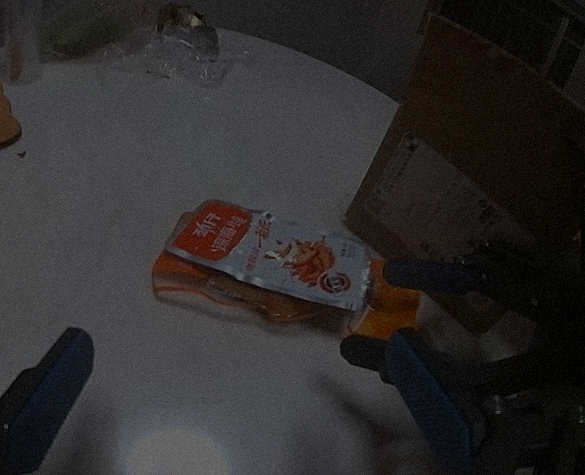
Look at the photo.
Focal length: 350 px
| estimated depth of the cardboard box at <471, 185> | 8.1 inches. |
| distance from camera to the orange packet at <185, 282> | 7.9 inches. |
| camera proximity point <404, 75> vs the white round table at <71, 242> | The white round table at <71, 242>. |
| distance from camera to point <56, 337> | 6.0 inches. |
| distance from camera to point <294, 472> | 5.8 inches. |
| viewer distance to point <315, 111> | 18.0 inches. |
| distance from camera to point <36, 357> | 5.5 inches. |
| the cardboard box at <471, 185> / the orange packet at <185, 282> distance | 7.5 inches. |
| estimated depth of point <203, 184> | 11.0 inches. |
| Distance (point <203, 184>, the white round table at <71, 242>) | 4.7 inches. |
